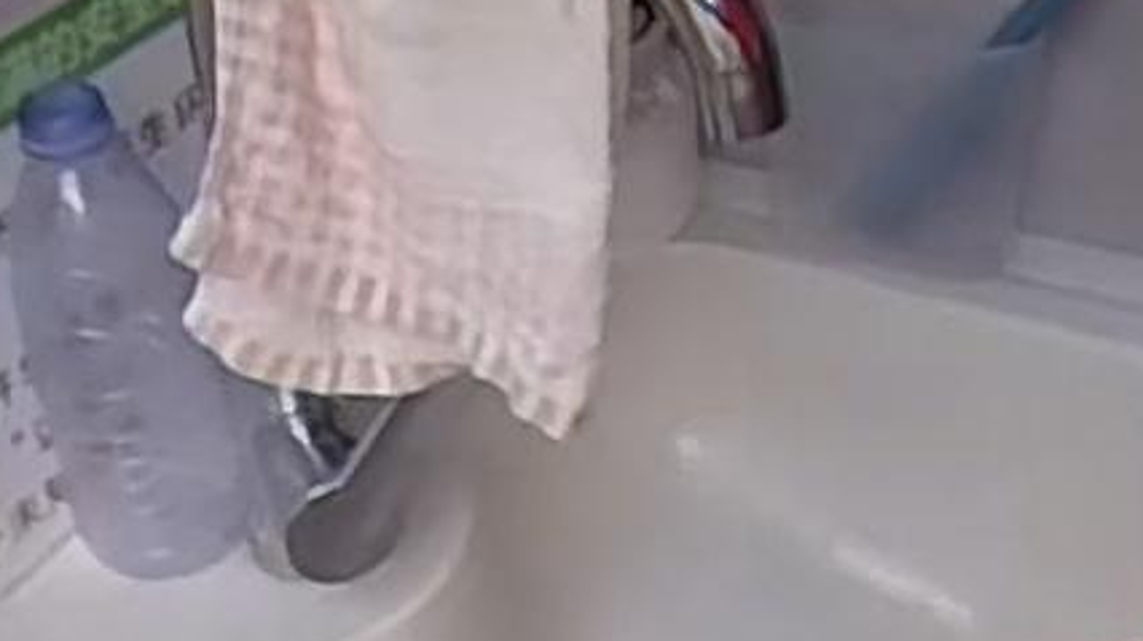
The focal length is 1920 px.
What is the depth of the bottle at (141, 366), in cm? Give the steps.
Edge pixels: (32, 92), (201, 572)
Physical size ~ 18.7 cm
Size in the image = sqrt((201 - 32)**2 + (572 - 92)**2) = 509 px
Depth = focal length * physical size / size in the image = 1920 * 18.7 / 509 = 70.5 cm
